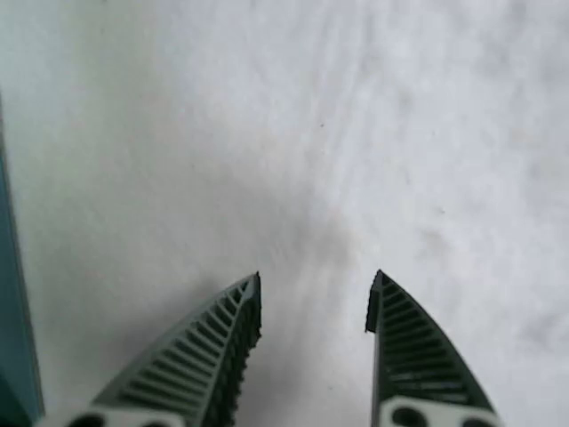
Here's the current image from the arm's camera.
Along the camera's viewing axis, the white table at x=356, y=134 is 121 millimetres out.
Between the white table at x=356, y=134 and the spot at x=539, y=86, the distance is 51 millimetres.
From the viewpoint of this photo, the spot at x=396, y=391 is 83 millimetres away.
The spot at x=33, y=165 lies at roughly 138 millimetres from the camera.
